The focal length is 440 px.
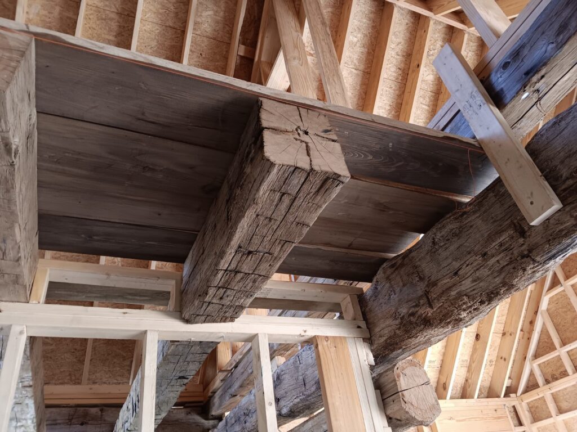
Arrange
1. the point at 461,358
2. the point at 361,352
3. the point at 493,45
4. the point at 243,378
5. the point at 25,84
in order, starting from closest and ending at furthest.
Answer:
the point at 25,84
the point at 493,45
the point at 361,352
the point at 243,378
the point at 461,358

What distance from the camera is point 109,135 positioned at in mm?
1222

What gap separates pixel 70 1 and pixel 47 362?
314 centimetres

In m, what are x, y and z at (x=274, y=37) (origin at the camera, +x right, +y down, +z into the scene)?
(-0.11, -1.47, 3.62)

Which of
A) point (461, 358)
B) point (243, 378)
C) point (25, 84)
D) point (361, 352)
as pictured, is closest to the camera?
point (25, 84)

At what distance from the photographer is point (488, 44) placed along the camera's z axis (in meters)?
1.58

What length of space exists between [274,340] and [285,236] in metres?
0.94

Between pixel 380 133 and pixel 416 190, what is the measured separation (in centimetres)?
36

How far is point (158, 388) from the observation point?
8.06 ft

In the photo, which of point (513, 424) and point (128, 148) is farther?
point (513, 424)

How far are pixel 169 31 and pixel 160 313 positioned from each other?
278 cm

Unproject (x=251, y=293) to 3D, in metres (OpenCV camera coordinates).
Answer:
(-0.13, 0.27, 1.49)

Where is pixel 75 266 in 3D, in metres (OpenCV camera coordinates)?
(-0.88, 0.21, 1.81)

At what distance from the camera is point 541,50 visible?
1.32m

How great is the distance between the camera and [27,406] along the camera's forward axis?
186cm

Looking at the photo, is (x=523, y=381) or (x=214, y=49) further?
(x=523, y=381)

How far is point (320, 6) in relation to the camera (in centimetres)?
277

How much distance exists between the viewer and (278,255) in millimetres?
1248

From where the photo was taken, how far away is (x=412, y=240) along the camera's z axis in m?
1.94

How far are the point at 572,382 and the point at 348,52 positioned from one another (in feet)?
17.6

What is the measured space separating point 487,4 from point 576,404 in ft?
20.4

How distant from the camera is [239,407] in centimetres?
326

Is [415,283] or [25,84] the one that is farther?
[415,283]
